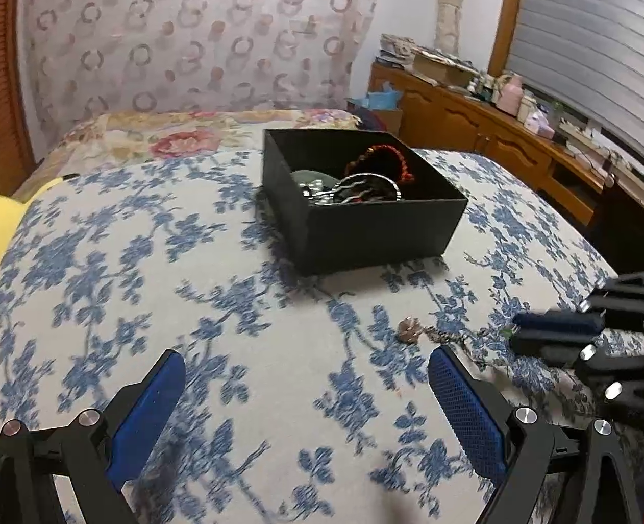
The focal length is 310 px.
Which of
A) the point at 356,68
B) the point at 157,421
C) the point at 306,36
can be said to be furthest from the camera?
the point at 356,68

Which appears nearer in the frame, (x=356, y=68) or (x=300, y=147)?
(x=300, y=147)

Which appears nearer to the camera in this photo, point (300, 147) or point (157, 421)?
point (157, 421)

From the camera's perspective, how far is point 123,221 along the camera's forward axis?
224mm

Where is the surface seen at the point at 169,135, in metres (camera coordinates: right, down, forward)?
(-0.581, -0.490, 1.033)

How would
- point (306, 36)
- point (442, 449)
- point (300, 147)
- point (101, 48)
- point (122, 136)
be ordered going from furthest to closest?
point (306, 36) > point (101, 48) > point (122, 136) > point (300, 147) > point (442, 449)

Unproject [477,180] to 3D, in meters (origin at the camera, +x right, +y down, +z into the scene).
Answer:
(0.221, -0.115, 0.397)

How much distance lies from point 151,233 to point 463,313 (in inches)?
9.55

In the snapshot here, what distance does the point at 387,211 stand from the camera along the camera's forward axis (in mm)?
192

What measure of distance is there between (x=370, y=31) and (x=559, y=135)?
145.8 cm

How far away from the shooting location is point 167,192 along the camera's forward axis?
10.29 inches

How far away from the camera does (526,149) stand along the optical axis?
3.742 feet

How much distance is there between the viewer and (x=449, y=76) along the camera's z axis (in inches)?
58.15

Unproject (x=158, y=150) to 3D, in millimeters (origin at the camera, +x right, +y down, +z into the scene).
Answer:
(-561, -388, 931)

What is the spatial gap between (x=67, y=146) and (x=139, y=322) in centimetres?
115.2

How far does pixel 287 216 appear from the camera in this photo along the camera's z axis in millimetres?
217

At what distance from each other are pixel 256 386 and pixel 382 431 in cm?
6.9

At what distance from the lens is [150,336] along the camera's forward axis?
0.157m

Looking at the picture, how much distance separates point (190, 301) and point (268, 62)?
2055 mm

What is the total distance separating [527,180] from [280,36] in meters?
1.668

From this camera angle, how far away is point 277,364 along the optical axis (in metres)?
0.161

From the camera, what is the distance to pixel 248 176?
30.0 centimetres

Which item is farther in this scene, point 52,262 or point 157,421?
point 52,262
